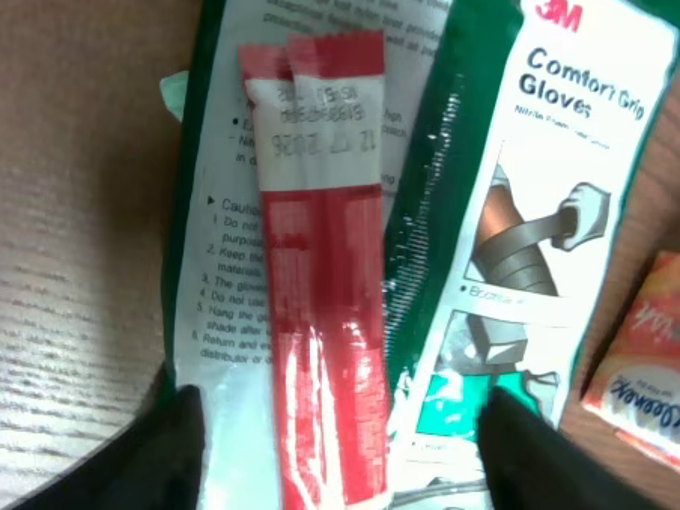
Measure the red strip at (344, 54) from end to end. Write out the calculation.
Physical span ≈ 2.2 cm
Endpoints: (289, 57), (384, 52)
Apparent span = √((384 − 289)² + (57 − 52)²) = 95 px
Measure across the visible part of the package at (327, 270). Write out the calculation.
Physical span ≈ 2.7 cm
Endpoints: (268, 272), (382, 270)
Apparent span = √((382 − 268)² + (272 − 270)²) = 114 px
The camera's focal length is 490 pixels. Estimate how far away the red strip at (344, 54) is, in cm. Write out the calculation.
Depth = focal length × physical span / apparent span = 490 × 2.2 / 95 = 11.3 cm
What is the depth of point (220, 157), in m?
0.108
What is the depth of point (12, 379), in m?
0.127
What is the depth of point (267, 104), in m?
0.103
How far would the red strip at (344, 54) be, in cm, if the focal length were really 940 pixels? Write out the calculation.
Depth = focal length × physical span / apparent span = 940 × 2.2 / 95 = 21.8 cm
